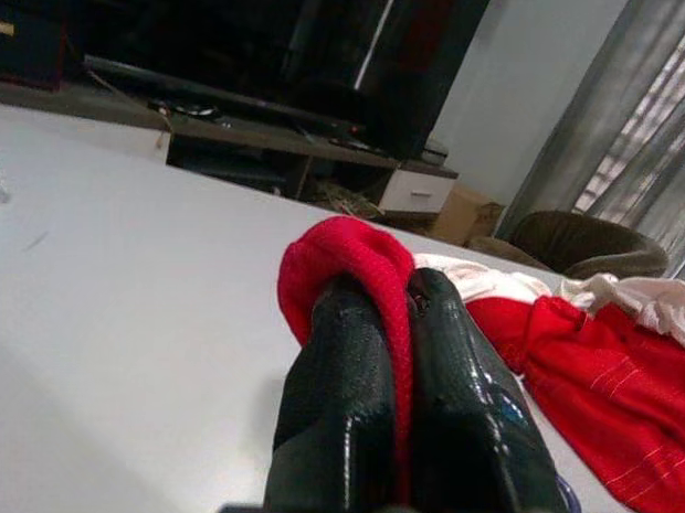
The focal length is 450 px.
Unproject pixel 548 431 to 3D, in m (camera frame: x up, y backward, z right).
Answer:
(-0.149, -0.375, 0.175)

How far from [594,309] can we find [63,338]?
55.3cm

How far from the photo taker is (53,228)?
38.7 centimetres

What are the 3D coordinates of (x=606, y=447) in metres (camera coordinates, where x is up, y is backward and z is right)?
(-0.153, -0.352, 0.210)

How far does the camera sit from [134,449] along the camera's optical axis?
0.753 ft

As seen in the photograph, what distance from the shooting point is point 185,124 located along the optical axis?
3.957ft

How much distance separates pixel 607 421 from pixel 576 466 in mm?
48

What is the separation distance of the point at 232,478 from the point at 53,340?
0.14m

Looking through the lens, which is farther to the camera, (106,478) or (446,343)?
(106,478)

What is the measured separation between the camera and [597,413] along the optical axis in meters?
0.37

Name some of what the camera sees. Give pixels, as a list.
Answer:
- brown armchair (573, 242)

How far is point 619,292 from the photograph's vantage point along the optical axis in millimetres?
520

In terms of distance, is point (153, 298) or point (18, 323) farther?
point (153, 298)

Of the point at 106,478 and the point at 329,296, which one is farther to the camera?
the point at 106,478

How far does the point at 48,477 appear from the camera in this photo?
8.00 inches

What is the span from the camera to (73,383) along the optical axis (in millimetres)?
253

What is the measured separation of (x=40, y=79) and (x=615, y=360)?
47.06 inches

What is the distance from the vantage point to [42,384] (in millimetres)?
245
